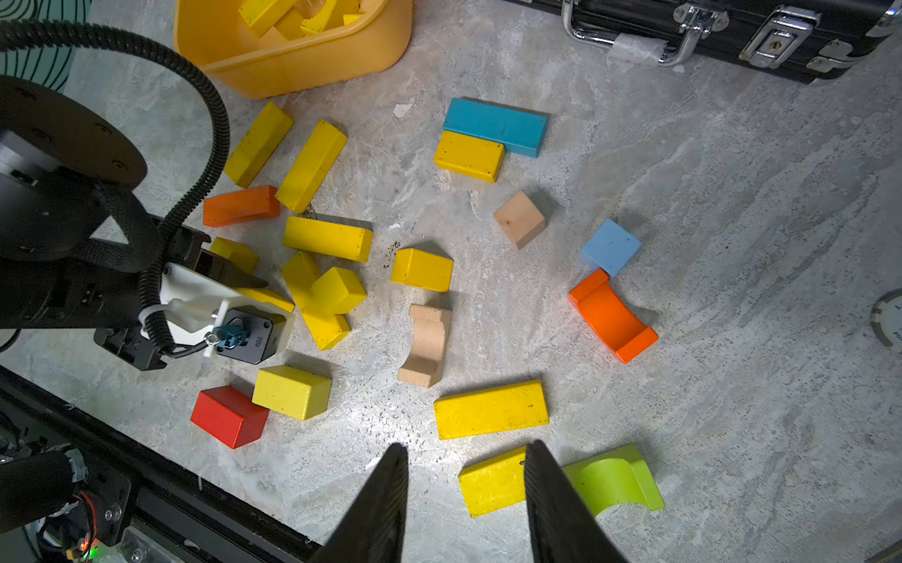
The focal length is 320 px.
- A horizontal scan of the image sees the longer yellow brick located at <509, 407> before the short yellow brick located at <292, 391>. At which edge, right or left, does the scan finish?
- Left
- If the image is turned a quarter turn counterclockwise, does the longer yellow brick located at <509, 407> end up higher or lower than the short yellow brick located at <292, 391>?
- Higher
